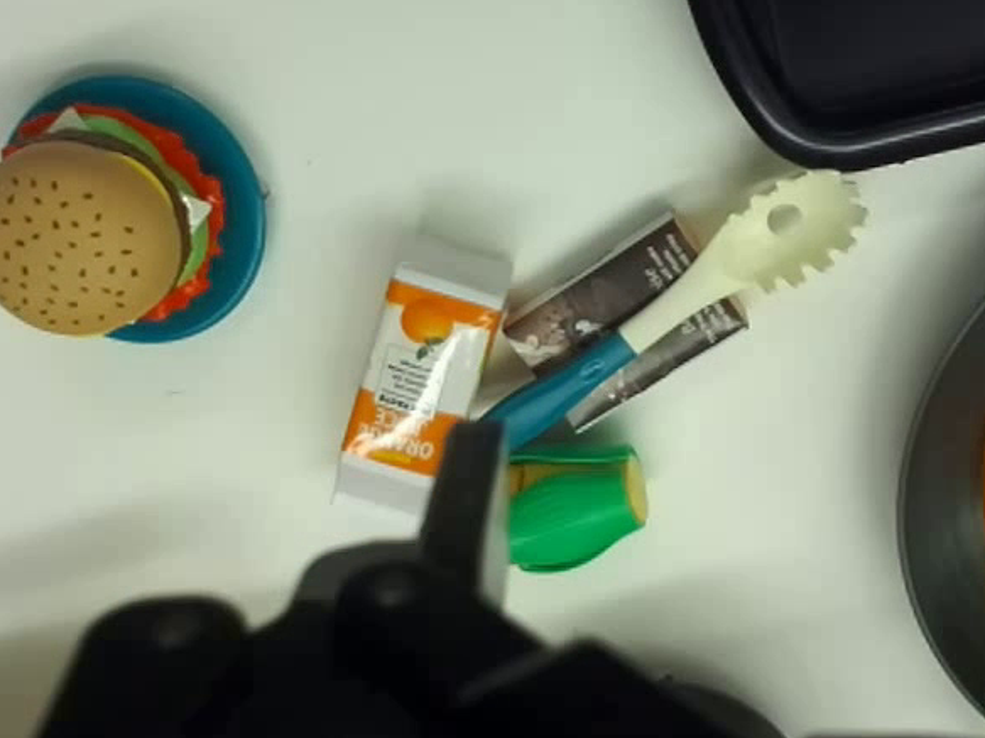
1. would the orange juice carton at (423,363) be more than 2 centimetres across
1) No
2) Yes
2
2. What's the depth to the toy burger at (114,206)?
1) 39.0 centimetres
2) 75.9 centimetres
1
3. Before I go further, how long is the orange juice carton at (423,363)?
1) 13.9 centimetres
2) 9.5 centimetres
2
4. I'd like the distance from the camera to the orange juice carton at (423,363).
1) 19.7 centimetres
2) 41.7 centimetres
2
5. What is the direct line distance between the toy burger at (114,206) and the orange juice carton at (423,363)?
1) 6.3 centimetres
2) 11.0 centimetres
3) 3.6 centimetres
2
